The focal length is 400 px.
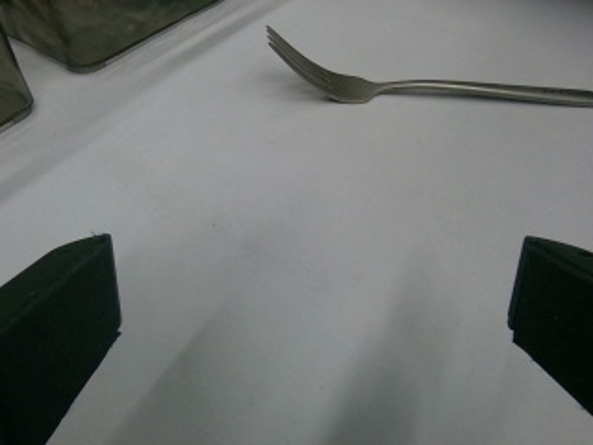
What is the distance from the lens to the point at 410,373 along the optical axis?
0.122 meters

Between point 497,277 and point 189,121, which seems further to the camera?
point 189,121

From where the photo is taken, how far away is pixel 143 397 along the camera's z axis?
0.107 m

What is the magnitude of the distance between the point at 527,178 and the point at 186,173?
150 millimetres

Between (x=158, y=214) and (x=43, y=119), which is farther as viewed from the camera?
(x=43, y=119)

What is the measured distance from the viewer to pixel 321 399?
114 mm

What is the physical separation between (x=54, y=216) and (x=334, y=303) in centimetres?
10.3

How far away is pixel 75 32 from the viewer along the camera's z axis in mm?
175

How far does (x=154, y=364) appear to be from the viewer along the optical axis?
113 millimetres

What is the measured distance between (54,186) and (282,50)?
11.4 cm

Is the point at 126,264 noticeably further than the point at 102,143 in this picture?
No

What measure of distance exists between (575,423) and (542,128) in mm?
145

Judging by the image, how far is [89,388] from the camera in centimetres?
10.7

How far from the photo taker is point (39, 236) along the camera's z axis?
0.133 m

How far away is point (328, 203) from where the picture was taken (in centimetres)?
15.9

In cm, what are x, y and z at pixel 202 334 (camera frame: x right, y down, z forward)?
(-2.8, 3.4, 12.0)

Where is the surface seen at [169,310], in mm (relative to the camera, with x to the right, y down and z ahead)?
(-40, 27, 123)
